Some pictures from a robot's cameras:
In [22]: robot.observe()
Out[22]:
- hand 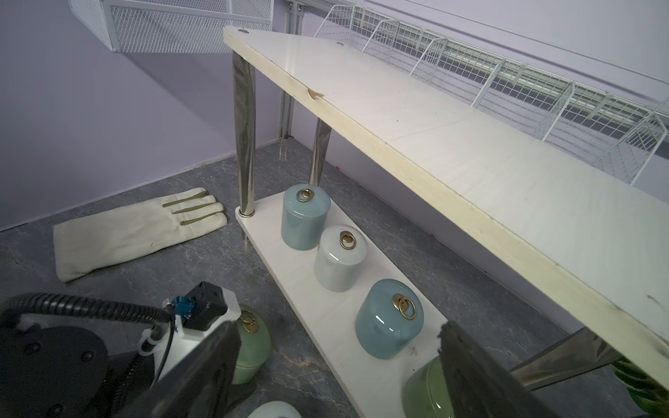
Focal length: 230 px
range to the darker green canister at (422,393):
26.0 cm
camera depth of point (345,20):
56.1 cm
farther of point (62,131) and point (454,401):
point (62,131)
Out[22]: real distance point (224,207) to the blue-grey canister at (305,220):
26.6 cm
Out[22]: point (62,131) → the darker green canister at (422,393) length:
68.3 cm
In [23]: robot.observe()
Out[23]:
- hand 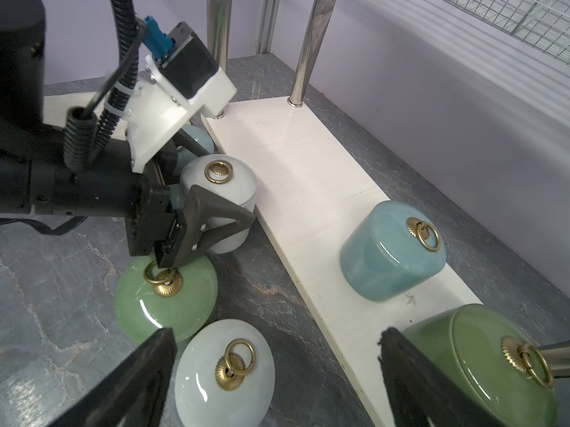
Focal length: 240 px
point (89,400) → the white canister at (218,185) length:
16.9 cm
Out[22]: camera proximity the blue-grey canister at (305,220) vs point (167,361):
point (167,361)
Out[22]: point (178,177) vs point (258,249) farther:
point (178,177)
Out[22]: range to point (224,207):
54.0 cm
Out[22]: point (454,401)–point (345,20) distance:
67.3 cm
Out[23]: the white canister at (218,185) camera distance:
21.4 cm
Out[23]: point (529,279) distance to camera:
45.9 cm
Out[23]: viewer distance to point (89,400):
6.0 cm
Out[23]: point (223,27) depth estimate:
25.3 cm
